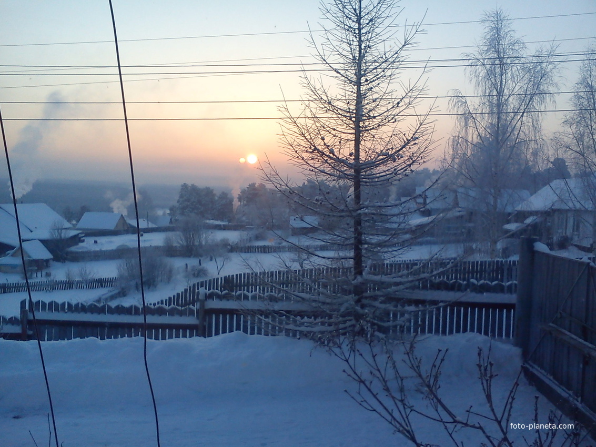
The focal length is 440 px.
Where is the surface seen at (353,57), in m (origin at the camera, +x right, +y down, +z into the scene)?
(0.74, -2.23, 5.88)

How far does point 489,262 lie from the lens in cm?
1176

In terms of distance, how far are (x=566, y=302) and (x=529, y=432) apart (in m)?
1.40

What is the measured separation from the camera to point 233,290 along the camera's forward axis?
8.41 m

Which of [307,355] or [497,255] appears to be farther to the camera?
[497,255]

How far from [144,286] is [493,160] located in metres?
14.0

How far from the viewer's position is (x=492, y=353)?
19.3 feet

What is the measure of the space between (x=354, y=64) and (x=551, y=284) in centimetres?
363

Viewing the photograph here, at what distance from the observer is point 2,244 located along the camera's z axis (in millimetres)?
9305

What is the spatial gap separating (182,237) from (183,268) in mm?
2660

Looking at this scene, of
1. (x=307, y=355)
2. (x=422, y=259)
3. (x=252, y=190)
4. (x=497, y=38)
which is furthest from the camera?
(x=252, y=190)

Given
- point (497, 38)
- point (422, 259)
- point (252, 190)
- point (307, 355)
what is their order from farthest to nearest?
point (252, 190)
point (497, 38)
point (422, 259)
point (307, 355)

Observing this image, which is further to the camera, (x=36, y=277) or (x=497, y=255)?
(x=497, y=255)

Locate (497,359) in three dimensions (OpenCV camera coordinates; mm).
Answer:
(2668, 1822, 5867)

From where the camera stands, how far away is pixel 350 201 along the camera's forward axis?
240 inches

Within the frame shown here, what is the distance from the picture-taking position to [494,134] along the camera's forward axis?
17.1 m

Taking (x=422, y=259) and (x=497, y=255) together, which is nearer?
(x=422, y=259)

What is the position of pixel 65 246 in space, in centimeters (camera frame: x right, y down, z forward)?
(-766, 75, 1448)

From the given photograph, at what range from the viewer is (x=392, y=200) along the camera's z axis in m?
6.12

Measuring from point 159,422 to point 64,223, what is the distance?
1085cm

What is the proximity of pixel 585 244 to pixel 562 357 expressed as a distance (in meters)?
14.0

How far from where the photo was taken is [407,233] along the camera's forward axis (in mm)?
6023

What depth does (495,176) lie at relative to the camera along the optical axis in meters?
17.1
